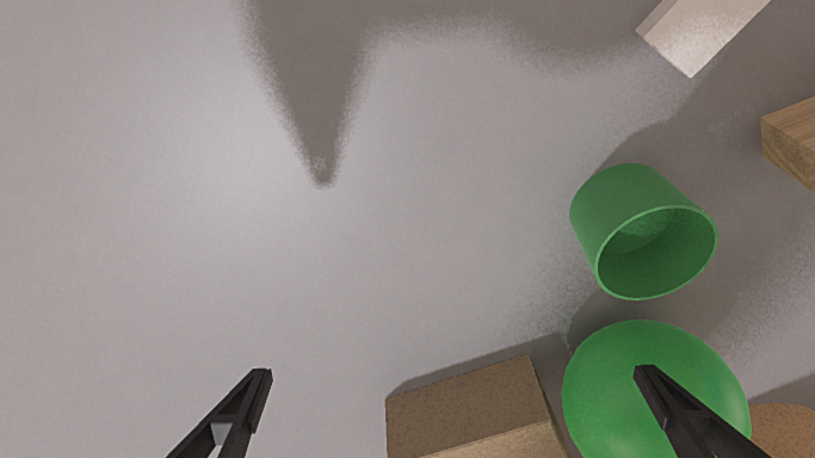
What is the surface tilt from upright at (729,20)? Approximately 90°
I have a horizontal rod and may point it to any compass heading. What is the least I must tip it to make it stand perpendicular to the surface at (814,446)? Approximately 2°
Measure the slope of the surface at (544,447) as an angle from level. Approximately 0°
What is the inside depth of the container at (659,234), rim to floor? Approximately 2.1 centimeters
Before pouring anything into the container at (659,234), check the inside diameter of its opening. Approximately 3.8 centimeters
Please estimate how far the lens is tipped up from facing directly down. Approximately 38°
